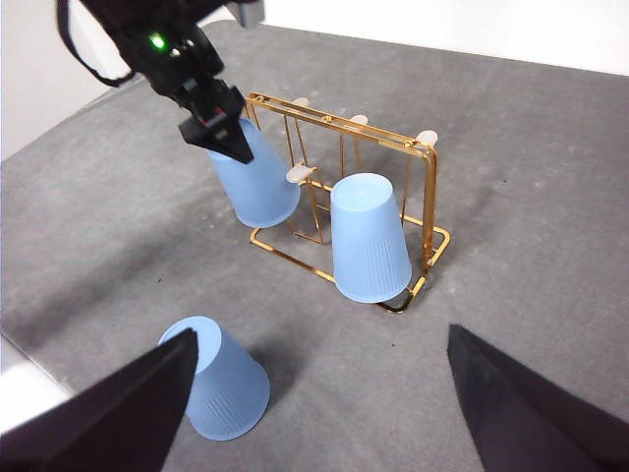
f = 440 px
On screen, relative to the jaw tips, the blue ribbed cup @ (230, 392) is lower.
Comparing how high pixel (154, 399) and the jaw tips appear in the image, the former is lower.
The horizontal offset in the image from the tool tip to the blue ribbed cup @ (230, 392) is 79 mm left.
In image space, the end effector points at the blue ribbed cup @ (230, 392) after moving down.
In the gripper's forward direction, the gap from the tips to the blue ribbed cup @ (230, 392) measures 203 mm.
